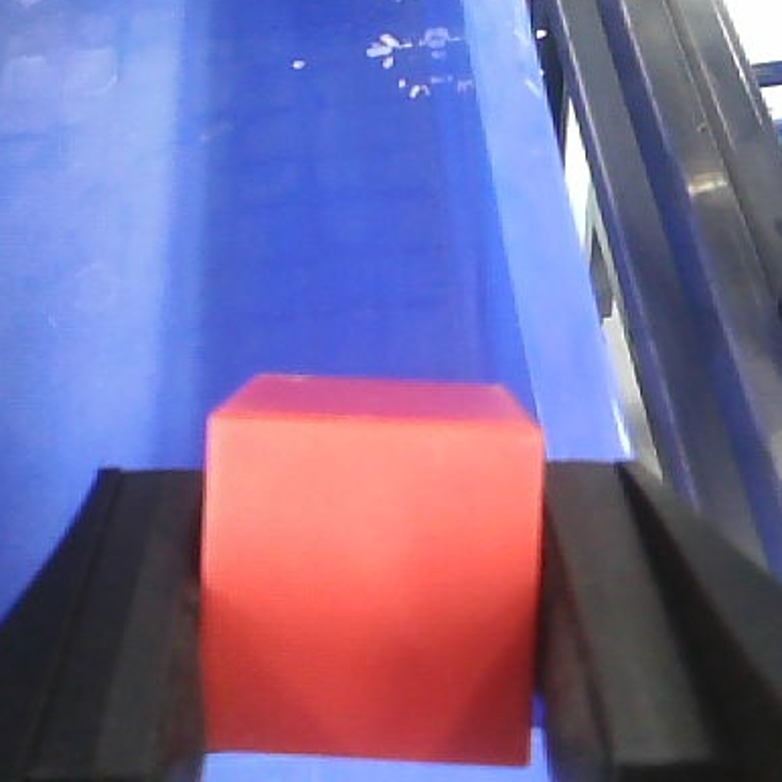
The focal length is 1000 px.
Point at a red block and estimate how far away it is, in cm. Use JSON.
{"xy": [373, 507], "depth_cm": 9.7}
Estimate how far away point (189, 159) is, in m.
0.482
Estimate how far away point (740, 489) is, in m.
0.374
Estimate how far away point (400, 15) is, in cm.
53.2
